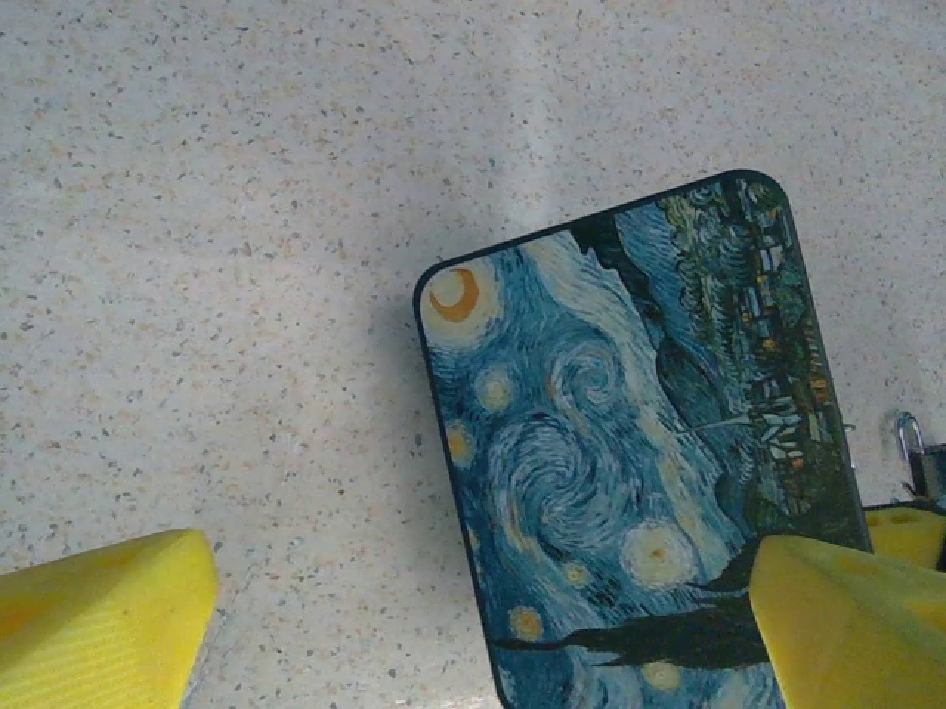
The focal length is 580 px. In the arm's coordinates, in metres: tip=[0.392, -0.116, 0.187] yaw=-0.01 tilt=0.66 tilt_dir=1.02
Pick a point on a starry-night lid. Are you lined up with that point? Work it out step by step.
Starry-night lid: at (636, 402)
Where the gripper would land if lowered vertically: (339, 461)
Error right in the picture ≈ 0.087 m
Error up in the picture ≈ 0.027 m
Picture right, in the arm's axes = (cos(yaw), sin(yaw)) = (cos(-0.01), sin(-0.01)) = (1.000, -0.010)
Picture up, in the arm's axes = (-sin(yaw), cos(yaw)) = (0.010, 1.000)
Move = error right × picture right + error up × picture up = 0.087 × (1.000, -0.010) + 0.027 × (0.010, 1.000) = (0.087, 0.026) m
Goal = tip + move = (0.392, -0.116) + (0.087, 0.026) = (0.479, -0.090) m
Distance to move = √(0.087² + 0.026²) = 0.091 m
Lined up (within 0.02 m)? 0.091 ≥ 0.02, so no
